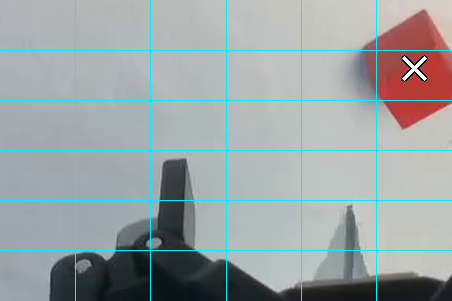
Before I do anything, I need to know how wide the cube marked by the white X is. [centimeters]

5.8 cm.

